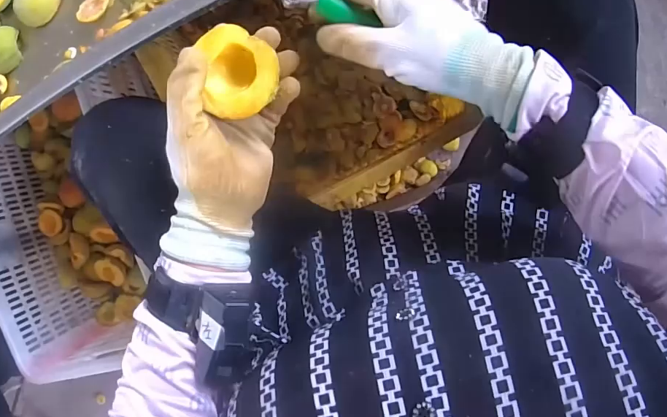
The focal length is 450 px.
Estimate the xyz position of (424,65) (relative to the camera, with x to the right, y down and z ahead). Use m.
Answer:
(0.057, -0.083, 0.252)

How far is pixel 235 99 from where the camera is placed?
29.0 cm

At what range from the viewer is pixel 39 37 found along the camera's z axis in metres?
0.424

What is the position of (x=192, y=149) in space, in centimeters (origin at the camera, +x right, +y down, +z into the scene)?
(-8.8, -3.9, 27.3)

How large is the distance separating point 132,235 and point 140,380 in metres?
0.173

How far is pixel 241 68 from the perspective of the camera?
0.980 feet

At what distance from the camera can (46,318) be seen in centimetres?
70.7

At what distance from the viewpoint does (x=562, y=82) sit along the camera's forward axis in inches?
9.11

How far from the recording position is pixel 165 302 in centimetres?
28.1

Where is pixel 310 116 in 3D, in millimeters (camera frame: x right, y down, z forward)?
(-35, -151, 729)

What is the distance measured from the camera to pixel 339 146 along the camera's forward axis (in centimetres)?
72.1

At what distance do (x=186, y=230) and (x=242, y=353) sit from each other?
92mm

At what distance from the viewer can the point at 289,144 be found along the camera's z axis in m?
0.729

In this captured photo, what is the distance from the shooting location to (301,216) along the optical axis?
0.437m
